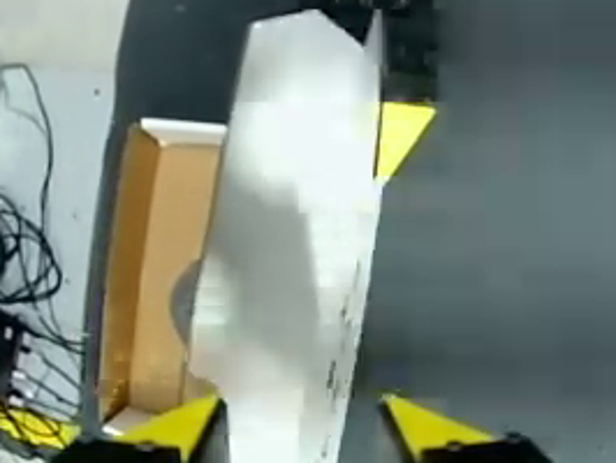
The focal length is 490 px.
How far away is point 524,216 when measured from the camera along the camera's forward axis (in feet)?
1.054

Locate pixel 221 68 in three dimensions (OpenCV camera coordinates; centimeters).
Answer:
(-6.0, -11.3, 31.9)

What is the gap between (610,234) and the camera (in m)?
0.323

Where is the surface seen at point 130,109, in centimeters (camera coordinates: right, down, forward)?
(-12.4, -8.5, 31.7)

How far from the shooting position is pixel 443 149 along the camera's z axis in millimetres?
321

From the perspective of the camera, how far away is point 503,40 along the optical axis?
32.5 cm

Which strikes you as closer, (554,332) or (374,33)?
(374,33)

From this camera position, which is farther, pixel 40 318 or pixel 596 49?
pixel 40 318

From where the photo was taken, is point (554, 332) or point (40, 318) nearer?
point (554, 332)

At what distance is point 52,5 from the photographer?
108.4 cm

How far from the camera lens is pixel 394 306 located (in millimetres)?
317

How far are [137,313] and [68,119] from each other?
842mm

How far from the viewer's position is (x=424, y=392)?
0.315m

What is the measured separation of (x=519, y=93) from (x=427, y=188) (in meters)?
0.105

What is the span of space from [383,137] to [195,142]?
153mm

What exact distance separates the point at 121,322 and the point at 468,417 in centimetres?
24.7

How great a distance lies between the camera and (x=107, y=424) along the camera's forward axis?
0.283 metres
